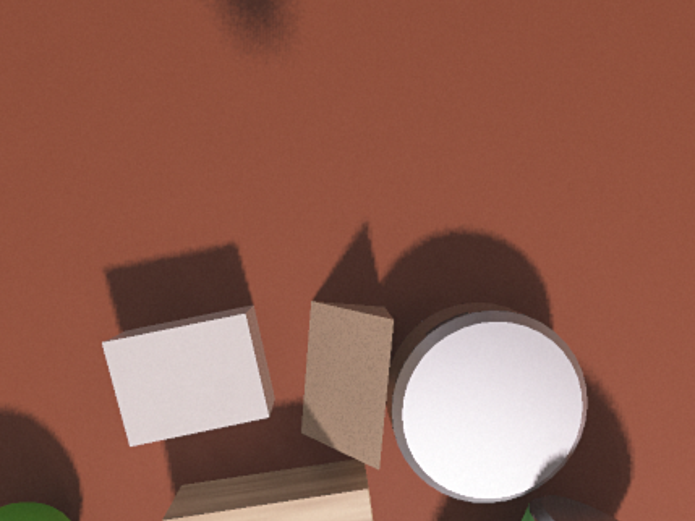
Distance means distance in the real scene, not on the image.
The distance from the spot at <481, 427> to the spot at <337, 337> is 7.3 cm.
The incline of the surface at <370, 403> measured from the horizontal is 48 deg.
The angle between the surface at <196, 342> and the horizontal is 0 deg.
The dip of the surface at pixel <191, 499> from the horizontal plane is 90 deg.
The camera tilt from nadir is 4 deg.
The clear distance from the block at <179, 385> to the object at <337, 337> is 1.3 cm.
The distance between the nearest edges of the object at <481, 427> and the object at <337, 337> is 0.4 cm.
